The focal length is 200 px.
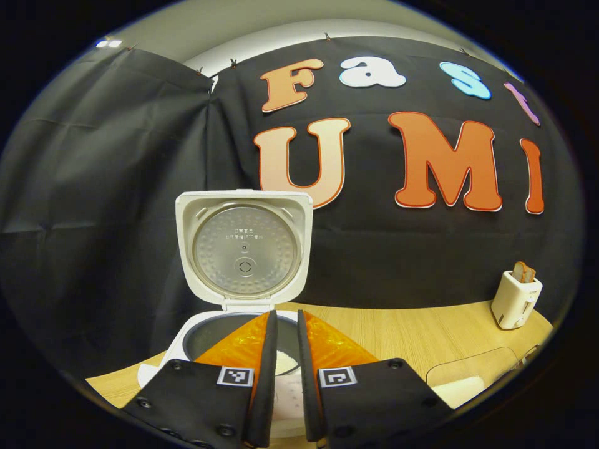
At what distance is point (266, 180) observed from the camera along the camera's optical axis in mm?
662

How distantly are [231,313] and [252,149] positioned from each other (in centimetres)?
64.3

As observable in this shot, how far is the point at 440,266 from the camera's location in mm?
503

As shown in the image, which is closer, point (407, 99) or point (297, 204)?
point (297, 204)

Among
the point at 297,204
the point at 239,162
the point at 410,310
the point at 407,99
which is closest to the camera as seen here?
the point at 297,204

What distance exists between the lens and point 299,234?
368 mm

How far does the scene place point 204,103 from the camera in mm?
785

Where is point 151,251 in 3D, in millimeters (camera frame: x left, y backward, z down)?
(524, -566, 110)

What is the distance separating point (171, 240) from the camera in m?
0.64

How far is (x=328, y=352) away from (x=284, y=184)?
0.59m

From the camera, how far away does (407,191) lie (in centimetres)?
48.7

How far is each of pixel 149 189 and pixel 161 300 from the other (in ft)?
1.54

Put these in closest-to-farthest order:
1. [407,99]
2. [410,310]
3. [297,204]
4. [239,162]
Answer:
1. [297,204]
2. [407,99]
3. [410,310]
4. [239,162]

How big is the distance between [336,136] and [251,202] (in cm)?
38.7

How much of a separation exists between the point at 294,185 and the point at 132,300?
0.72 metres

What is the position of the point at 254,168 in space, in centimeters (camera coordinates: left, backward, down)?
(16.7, -70.9, -24.2)

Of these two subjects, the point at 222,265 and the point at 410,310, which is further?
the point at 410,310

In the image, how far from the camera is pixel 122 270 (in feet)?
1.48

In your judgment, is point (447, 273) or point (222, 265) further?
point (447, 273)

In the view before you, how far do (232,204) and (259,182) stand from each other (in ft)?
1.25

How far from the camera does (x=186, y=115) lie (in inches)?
27.23

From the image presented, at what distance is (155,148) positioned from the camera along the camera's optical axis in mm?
574

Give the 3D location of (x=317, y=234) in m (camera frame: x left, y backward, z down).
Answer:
(-0.055, -0.605, 0.033)
